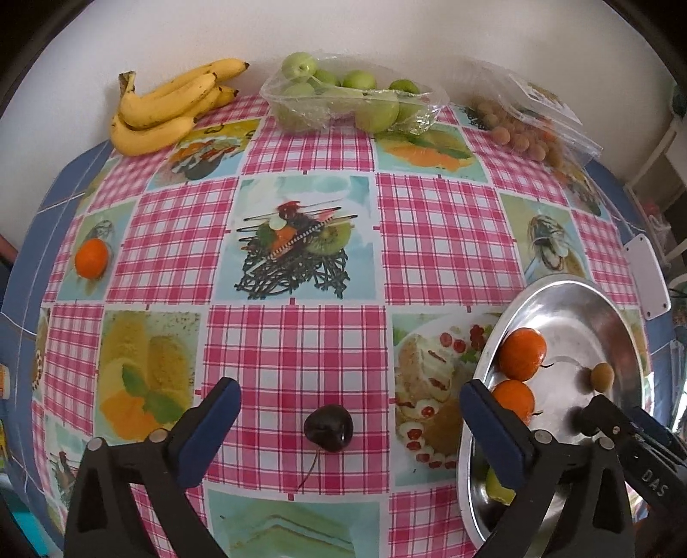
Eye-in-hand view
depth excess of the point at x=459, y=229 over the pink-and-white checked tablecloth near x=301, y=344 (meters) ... 0.036
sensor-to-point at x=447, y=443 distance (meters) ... 0.146
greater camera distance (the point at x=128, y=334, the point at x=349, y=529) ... point at x=128, y=334
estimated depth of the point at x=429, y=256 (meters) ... 0.193
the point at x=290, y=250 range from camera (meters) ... 0.190
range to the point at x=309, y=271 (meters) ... 0.184
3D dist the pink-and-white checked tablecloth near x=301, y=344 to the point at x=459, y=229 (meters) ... 0.155
